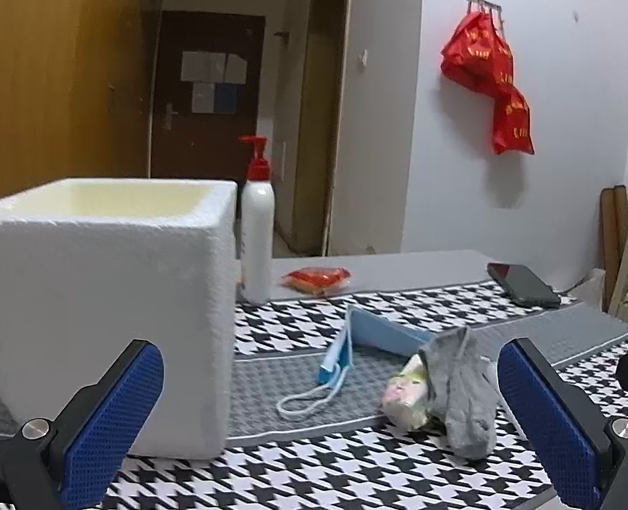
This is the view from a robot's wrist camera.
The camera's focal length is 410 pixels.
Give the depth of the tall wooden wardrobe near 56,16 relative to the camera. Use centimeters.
~104.0cm.

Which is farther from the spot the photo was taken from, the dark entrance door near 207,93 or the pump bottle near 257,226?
The dark entrance door.

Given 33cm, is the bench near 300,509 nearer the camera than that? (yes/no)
Yes.

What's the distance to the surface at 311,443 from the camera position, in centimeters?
~27.0cm.

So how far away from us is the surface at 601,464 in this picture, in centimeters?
~5.7cm.

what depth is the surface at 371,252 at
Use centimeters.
~185.4cm.

